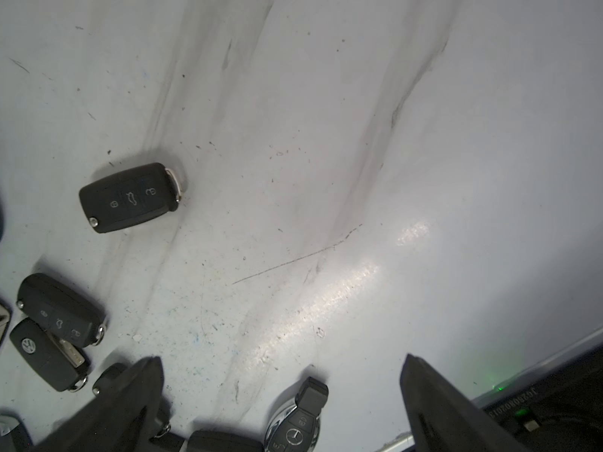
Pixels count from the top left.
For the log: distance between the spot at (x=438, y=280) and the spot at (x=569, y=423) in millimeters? Roughly 109 millimetres
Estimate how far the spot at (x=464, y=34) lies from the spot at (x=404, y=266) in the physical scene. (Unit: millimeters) Roughly 127 millimetres
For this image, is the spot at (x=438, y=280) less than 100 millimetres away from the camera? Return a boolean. False
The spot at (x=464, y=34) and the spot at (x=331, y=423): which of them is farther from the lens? The spot at (x=331, y=423)
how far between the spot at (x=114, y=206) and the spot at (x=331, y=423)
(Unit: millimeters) Roughly 216 millimetres
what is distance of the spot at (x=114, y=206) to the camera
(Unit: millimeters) Roughly 158 millimetres
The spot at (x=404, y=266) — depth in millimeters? Roughly 172 millimetres
